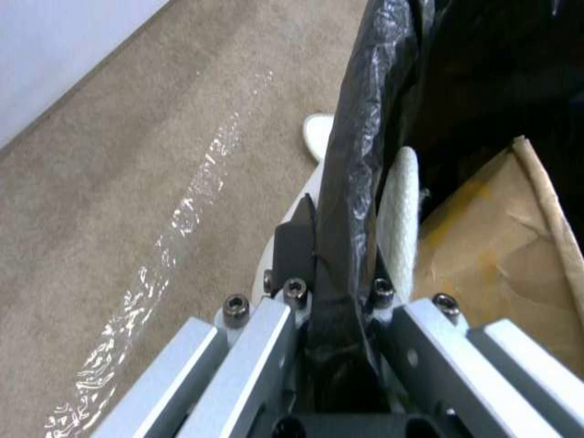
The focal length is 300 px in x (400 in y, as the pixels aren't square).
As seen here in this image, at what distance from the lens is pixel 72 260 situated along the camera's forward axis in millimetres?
419

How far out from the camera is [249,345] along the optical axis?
0.077 m

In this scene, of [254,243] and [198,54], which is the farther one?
[198,54]

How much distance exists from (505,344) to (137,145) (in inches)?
21.82

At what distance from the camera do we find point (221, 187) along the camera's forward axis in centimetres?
53.3

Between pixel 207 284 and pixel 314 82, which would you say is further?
pixel 314 82

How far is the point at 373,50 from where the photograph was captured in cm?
11.5

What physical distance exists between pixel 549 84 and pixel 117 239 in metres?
0.505

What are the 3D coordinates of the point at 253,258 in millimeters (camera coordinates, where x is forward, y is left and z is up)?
(511, 65, -51)

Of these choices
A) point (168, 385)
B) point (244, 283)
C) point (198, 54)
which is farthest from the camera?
point (198, 54)

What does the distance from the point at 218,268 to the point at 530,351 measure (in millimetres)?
450

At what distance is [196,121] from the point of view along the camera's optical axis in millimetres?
564

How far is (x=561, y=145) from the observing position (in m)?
0.183

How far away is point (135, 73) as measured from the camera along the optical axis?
0.557 metres

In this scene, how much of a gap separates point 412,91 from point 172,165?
45.9 centimetres

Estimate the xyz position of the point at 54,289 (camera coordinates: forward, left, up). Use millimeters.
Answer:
(400, 323, -72)

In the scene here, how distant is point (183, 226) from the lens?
19.19 inches

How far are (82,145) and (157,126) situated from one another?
4.67 inches

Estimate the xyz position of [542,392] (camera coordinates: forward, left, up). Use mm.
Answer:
(64, -54, -28)

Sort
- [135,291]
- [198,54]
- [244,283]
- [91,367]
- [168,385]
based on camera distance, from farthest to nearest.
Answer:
1. [198,54]
2. [244,283]
3. [135,291]
4. [91,367]
5. [168,385]

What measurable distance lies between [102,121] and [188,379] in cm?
54.7

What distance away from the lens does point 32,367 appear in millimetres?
365

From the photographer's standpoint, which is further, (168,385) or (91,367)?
(91,367)
